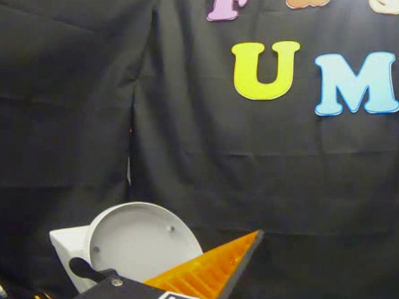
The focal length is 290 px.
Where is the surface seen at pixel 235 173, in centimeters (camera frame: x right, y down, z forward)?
(14.6, 11.4, 120.6)

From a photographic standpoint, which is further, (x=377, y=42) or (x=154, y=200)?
(x=154, y=200)

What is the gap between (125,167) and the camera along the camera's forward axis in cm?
137.0

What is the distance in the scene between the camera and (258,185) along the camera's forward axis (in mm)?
1148

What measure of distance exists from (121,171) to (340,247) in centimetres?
100.1

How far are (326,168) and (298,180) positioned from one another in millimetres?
119

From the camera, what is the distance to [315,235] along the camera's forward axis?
1.011 m

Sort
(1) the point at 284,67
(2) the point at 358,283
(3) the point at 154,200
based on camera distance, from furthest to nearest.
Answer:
(3) the point at 154,200, (1) the point at 284,67, (2) the point at 358,283

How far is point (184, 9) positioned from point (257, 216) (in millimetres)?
1235

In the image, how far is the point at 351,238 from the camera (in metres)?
0.938

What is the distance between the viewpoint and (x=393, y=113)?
0.897 meters

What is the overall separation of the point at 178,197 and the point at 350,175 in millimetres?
747

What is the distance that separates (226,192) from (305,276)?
50.7cm

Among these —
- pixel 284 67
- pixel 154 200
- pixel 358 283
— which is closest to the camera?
pixel 358 283

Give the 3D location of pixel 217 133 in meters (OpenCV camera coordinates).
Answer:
(0.079, -0.076, 1.257)

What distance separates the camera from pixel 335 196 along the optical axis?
3.208 feet

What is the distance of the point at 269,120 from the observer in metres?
1.150

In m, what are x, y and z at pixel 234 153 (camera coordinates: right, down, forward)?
(0.146, 0.018, 1.212)

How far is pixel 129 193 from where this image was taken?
1396mm

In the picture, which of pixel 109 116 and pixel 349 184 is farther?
pixel 109 116

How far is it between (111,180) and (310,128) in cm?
91.8

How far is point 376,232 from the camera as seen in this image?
89.0 centimetres

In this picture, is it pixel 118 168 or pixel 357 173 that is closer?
pixel 357 173
